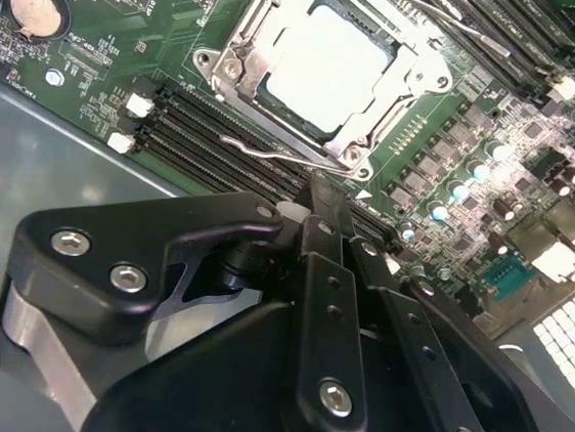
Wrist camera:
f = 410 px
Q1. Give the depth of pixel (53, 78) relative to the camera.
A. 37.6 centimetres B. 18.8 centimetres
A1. B. 18.8 centimetres

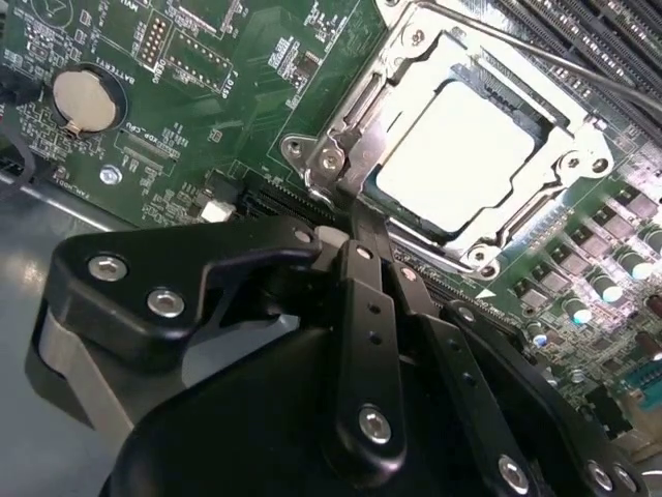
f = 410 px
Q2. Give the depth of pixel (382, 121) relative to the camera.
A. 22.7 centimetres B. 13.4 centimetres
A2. B. 13.4 centimetres

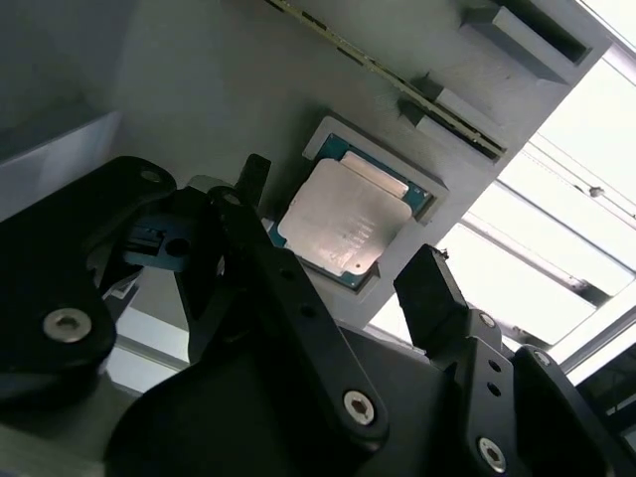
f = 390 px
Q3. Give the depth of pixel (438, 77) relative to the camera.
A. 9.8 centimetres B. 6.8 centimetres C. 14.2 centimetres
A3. C. 14.2 centimetres

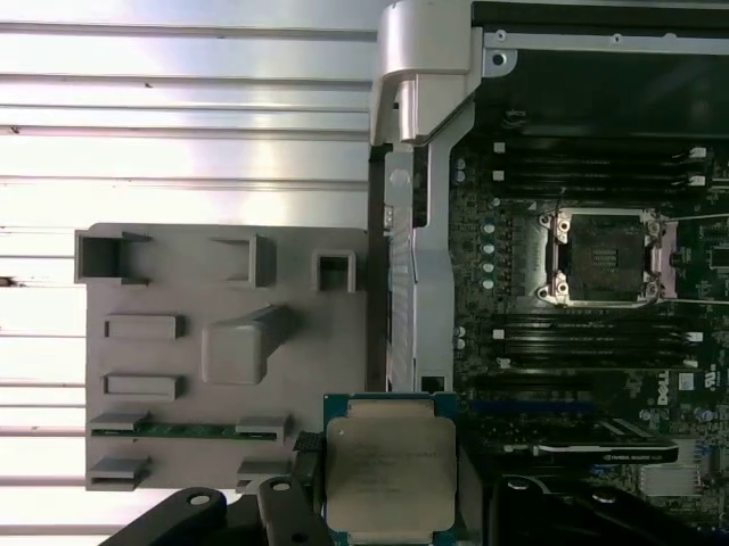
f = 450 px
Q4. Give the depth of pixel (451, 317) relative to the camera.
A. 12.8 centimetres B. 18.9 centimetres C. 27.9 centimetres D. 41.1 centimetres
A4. B. 18.9 centimetres

